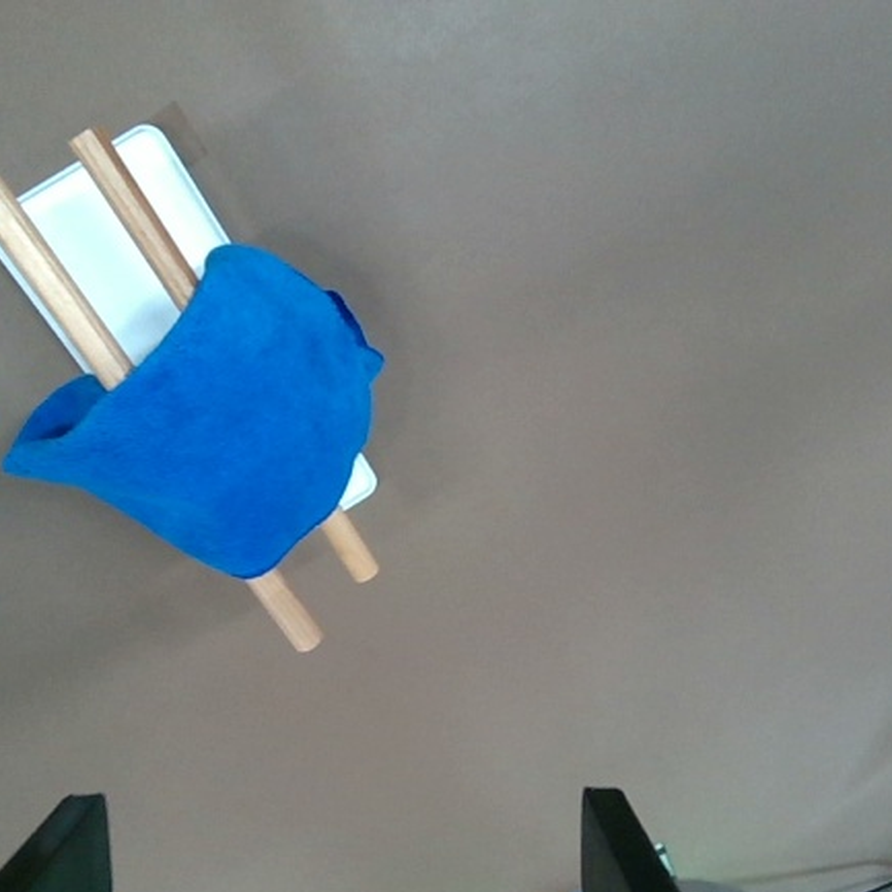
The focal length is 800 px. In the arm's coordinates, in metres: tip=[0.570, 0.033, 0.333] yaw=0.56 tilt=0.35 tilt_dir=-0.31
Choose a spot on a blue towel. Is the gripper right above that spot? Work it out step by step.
Blue towel: pixel (225, 443)
Spot straight below the gripper: (268, 488)
Gap right in the image ≈ -0.016 m
Gap up in the image ≈ 0.023 m
Image right, in the arm's axes = (cos(yaw), sin(yaw)) = (cos(0.56), sin(0.56)) = (0.847, 0.531)
Image up, in the arm's axes = (-sin(yaw), cos(yaw)) = (-0.531, 0.847)
Move = gap right × image right + gap up × image up = -0.016 × (0.847, 0.531) + 0.023 × (-0.531, 0.847) = (-0.026, 0.011) m
New position = tip + move = (0.570, 0.033) + (-0.026, 0.011) = (0.544, 0.044) m
Length of the move = √((-0.026)² + 0.011²) = 0.028 m
Lined up (within 0.02 m)? 0.028 ≥ 0.02, so no
